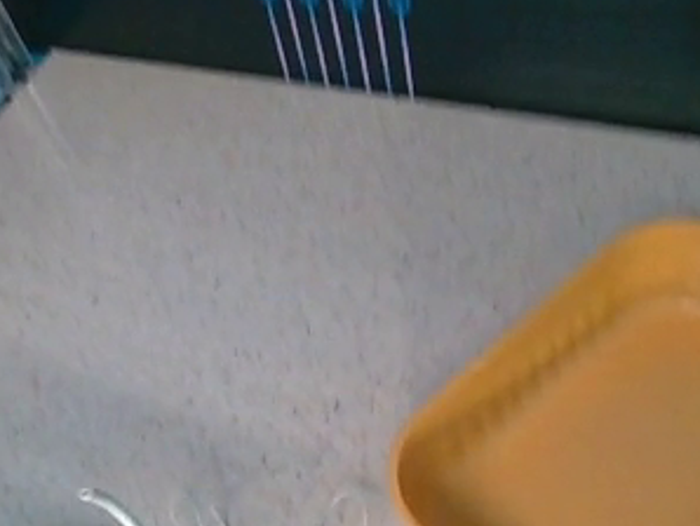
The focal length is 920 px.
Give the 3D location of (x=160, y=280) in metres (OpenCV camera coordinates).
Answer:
(-0.139, 0.013, 0.666)

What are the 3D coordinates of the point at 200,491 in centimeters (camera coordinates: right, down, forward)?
(-9.2, 14.1, 55.3)

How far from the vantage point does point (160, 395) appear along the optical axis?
0.602 metres

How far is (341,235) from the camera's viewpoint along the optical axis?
0.660 metres

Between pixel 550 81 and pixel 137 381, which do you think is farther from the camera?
pixel 550 81

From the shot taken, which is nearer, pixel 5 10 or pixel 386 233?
pixel 386 233

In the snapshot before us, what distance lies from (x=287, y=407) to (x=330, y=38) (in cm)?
30.3

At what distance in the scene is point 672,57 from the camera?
0.624 metres

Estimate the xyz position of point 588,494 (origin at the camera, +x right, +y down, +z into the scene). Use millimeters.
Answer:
(127, 126, 510)

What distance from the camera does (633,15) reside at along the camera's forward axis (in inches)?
24.14

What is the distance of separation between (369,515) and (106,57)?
52.4 cm

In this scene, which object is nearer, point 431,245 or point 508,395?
point 508,395

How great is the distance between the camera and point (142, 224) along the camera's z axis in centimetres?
70.6

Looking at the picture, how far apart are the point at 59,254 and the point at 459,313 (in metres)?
0.314

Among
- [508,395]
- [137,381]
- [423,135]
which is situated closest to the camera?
[508,395]

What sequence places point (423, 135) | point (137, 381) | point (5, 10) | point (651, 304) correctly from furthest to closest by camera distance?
1. point (5, 10)
2. point (423, 135)
3. point (137, 381)
4. point (651, 304)

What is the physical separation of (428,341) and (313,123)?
231mm

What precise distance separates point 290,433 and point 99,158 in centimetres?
32.5

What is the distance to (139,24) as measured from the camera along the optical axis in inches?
31.64

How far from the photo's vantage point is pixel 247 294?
64.3 centimetres

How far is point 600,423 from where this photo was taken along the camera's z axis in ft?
1.756

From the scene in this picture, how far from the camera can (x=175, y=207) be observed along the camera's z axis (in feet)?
2.328

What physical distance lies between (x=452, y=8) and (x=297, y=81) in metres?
0.164
